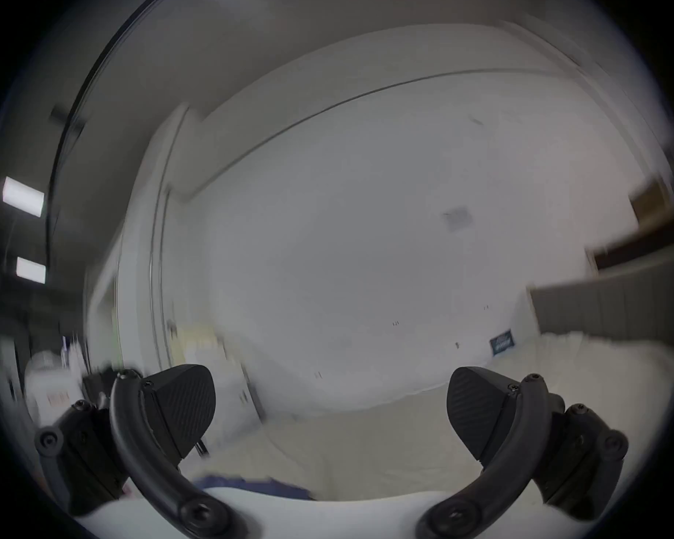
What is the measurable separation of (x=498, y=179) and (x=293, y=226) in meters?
1.72

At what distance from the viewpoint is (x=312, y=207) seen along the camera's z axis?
1647 mm

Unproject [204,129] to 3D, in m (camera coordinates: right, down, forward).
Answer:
(-2.417, -2.547, 2.725)

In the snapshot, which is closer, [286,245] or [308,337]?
[308,337]

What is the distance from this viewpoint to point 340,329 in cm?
139.8

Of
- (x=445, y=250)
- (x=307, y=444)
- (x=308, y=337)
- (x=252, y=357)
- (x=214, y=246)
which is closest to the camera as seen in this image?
(x=307, y=444)

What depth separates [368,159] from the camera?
5.160 feet

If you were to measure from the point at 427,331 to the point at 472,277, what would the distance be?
46.0 centimetres

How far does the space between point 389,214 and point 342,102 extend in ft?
4.96

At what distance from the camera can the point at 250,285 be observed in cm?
170.8

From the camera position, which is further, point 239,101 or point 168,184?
point 239,101

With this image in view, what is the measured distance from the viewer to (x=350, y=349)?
1349 millimetres

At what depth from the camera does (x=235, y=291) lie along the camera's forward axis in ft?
5.76

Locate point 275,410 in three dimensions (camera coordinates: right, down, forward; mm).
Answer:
(-505, 1174, 1427)

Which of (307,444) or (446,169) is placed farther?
(446,169)

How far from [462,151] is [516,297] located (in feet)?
3.94

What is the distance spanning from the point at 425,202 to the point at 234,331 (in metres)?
1.91

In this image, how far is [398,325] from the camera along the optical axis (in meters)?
1.28

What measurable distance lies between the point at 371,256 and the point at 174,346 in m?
1.69

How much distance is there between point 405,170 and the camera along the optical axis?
4.776 ft

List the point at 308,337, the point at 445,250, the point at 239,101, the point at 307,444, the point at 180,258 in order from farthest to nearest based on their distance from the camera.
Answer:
the point at 239,101, the point at 180,258, the point at 308,337, the point at 445,250, the point at 307,444

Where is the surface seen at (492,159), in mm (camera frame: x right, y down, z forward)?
(1281, -897, 1236)

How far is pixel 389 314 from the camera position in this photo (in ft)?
4.32
